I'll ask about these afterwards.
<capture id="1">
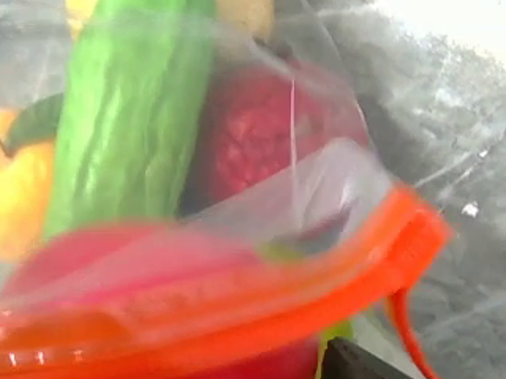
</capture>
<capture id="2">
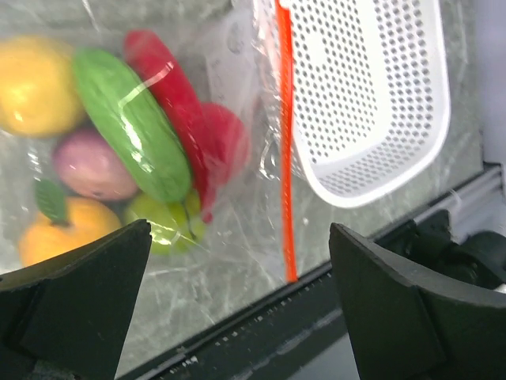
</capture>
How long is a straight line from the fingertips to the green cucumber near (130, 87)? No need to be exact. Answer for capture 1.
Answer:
About 9 centimetres
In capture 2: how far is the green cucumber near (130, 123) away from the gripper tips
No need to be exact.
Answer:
About 12 centimetres
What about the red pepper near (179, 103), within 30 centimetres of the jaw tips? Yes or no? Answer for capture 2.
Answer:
Yes
